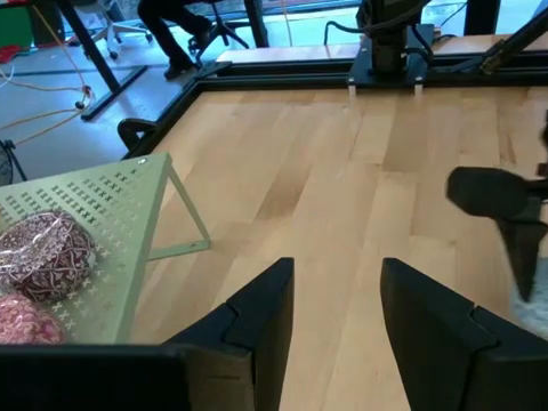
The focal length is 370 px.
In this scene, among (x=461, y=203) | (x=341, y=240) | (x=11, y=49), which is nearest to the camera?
(x=461, y=203)

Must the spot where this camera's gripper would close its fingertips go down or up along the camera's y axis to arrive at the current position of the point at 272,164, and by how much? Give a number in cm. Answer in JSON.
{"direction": "up", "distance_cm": 8.0}

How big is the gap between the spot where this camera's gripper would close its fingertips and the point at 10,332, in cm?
19.6

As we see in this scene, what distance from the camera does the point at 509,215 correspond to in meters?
0.247

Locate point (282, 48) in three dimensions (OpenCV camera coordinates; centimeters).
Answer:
(2.0, -33.6, 79.3)

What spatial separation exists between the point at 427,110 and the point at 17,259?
0.537 metres

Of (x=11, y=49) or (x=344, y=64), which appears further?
(x=11, y=49)

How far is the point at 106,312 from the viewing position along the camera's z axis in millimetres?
262

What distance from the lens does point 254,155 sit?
1.889 feet

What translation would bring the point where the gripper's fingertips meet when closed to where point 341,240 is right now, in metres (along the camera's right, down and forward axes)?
(0.060, 0.020, 0.314)

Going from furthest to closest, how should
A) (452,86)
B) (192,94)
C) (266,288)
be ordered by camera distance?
(192,94) → (452,86) → (266,288)

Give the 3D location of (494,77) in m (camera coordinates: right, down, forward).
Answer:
(0.345, -0.201, 0.550)

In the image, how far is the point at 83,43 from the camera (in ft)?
9.320

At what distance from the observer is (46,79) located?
3.656 metres

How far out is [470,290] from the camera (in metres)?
0.343

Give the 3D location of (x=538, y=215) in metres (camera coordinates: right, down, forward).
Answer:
(0.191, 0.007, 0.251)

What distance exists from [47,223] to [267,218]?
0.257 m

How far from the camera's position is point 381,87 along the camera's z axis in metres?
0.596

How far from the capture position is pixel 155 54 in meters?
3.517

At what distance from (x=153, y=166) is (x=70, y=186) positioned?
8.2 centimetres

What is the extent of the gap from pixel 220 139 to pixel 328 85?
0.217 metres

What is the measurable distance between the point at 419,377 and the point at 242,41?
10.693 feet

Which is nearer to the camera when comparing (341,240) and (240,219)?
(341,240)

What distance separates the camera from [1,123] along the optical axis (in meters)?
3.151

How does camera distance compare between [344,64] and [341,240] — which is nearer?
[341,240]

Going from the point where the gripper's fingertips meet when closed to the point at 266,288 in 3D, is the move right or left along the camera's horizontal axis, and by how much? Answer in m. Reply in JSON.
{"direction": "left", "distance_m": 0.020}

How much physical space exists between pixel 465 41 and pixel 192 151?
529 millimetres
